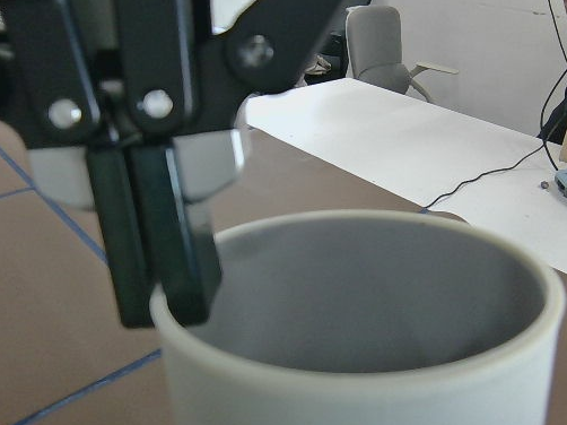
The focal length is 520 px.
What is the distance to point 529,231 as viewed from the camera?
89.2 centimetres

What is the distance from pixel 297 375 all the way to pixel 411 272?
0.239 ft

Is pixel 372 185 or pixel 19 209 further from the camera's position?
pixel 372 185

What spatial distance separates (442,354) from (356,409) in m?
0.07

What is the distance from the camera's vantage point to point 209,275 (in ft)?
0.38

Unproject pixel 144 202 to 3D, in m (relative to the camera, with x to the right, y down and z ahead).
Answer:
(-0.028, -0.002, 0.106)

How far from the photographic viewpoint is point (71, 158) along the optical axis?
0.10 m

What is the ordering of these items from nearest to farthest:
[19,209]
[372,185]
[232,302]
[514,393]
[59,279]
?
1. [514,393]
2. [232,302]
3. [59,279]
4. [19,209]
5. [372,185]

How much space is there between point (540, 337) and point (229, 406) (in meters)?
0.05

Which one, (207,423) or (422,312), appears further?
(422,312)

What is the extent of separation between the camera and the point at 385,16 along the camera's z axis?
216.7 cm

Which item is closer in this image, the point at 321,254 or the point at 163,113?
the point at 163,113

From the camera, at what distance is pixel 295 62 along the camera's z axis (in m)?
0.10

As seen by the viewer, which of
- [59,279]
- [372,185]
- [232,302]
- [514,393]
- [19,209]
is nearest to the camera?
[514,393]

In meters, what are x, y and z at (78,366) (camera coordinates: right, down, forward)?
(-0.185, 0.139, 0.480)

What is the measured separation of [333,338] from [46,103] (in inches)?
3.96

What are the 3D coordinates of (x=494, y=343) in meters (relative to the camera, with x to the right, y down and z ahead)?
(0.054, 0.033, 0.131)

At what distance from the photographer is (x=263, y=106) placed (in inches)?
54.93

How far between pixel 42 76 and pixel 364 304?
0.10 m

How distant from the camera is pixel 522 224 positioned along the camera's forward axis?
2.986 ft

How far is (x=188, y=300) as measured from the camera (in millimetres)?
109

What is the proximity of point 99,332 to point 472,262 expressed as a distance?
1.509 ft

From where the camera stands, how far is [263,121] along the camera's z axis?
51.31 inches
